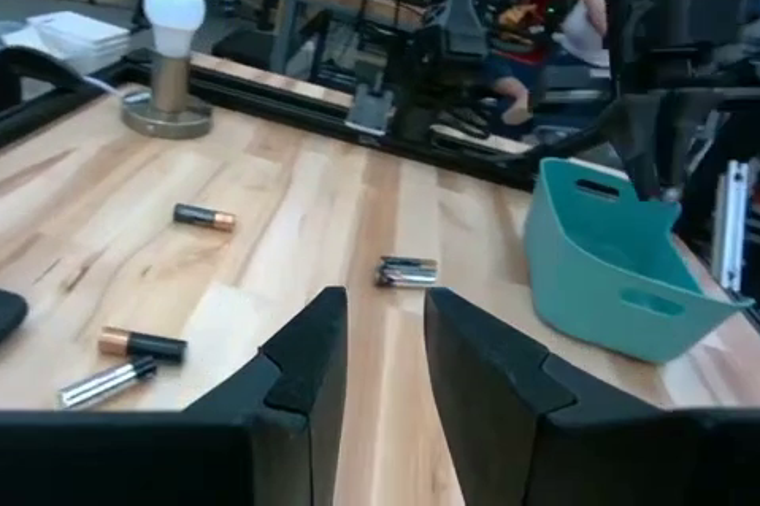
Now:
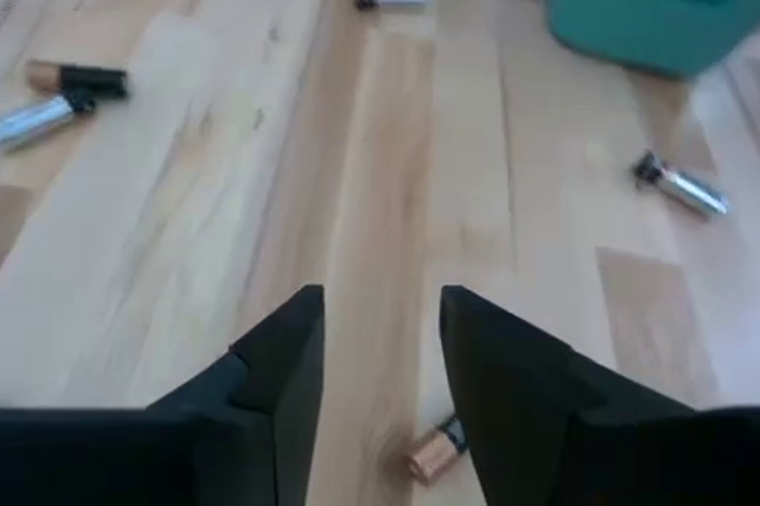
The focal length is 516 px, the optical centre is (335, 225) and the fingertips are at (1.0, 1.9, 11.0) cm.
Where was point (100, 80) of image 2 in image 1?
[163, 349]
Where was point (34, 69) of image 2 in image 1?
[106, 335]
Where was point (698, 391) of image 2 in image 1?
out of view
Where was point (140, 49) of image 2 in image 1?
[195, 318]
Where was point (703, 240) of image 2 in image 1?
out of view
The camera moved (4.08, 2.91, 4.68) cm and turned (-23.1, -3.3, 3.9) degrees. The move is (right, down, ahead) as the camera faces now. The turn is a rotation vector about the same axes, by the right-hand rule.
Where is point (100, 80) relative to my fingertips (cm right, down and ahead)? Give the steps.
Match in image 1: (163, 349)
Lens distortion: small
Corrected for the turn = (163, 349) rotated by (23.1, 3.3, -3.9) degrees = (200, 148)
Shift in x = 200 − 100 = 100 px
Pixels from centre = 200 − 335 = -135 px
Depth = (focal length × move right − pixels from centre × move ahead) / shift = (516 × 4.08 − (-135) × 4.68) / 100 = (2105.28 − (-631.8)) / 100 = 2737.08 / 100 = 27.4 cm
Right of the camera ≈ -12.6 cm
Down from the camera ≈ -7.8 cm
Offset = (right, down, depth) − fingertips = (-12.6, -7.8, 27.4) − (1.0, 1.9, 11.0) = (-13.6, -9.7, 16.4) cm
If I closed now, would that point be between the fingertips? no
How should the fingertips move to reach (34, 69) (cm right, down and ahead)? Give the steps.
Match in image 1: (106, 335)
Lens distortion: small
Corrected for the turn = (106, 335) rotated by (23.1, 3.3, -3.9) degrees = (144, 138)
Shift in x = 144 − 34 = 110 px
Pixels from centre = 144 − 335 = -191 px
Depth = (focal length × move right − pixels from centre × move ahead) / shift = (516 × 4.08 − (-191) × 4.68) / 110 = (2105.28 − (-893.88)) / 110 = 2999.16 / 110 = 27.3 cm
Right of the camera ≈ -16.1 cm
Down from the camera ≈ -8.4 cm
Offset = (right, down, depth) − fingertips = (-16.1, -8.4, 27.3) − (1.0, 1.9, 11.0) = (-17.1, -10.3, 16.3) cm
If I closed now, would that point be between the fingertips? no
